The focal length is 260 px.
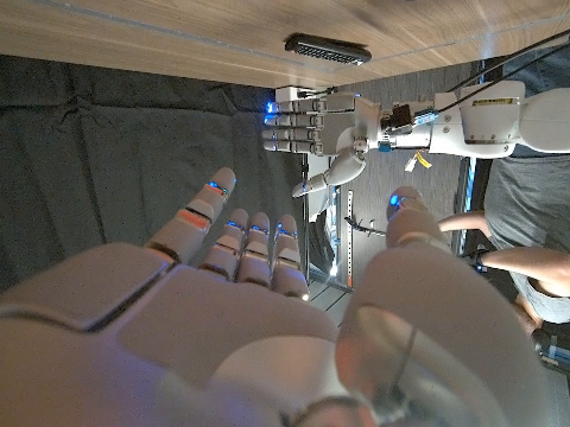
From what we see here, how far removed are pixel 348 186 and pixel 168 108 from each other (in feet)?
5.535

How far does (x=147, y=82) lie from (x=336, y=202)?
70.66 inches

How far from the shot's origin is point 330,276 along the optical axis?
8.185ft

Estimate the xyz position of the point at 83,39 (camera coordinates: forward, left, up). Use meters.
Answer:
(0.430, 0.302, 0.243)

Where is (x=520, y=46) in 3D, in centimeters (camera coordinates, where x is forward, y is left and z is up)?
(54.0, -51.2, 33.4)

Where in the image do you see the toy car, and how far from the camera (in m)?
(328, 48), 0.452 m

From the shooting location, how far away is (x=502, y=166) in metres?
0.954

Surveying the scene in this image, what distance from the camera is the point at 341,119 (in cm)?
42.3

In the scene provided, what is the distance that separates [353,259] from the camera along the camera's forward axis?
7.624ft

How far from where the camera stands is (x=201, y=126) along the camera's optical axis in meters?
0.835

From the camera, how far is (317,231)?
93.26 inches

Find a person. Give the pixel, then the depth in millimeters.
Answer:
[536,225], 884 millimeters

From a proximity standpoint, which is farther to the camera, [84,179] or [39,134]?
[84,179]

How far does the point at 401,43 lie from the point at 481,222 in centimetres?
122.8

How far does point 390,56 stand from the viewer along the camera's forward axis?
0.576 metres

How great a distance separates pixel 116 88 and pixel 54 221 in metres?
0.324

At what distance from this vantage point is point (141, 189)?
76.8cm

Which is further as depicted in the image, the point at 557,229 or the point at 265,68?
the point at 557,229

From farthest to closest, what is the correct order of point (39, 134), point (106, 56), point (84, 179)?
1. point (84, 179)
2. point (39, 134)
3. point (106, 56)
